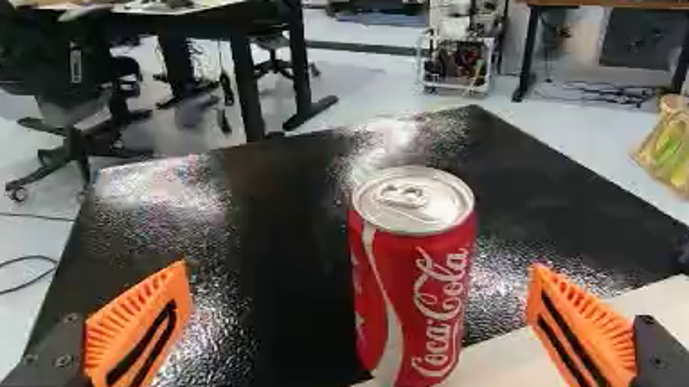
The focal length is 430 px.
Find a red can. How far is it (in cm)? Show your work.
Location: (414, 213)
Endpoints: (353, 277), (468, 277)
Size in pixels = 468 − 353 = 115 px
Actual size ≈ 5.2 cm
Distance = focal length × actual size / size in pixels = 430 × 5.2 / 115 = 19.4 cm
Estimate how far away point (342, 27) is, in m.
5.167
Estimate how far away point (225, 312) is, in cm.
28.8
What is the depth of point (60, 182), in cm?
207.5
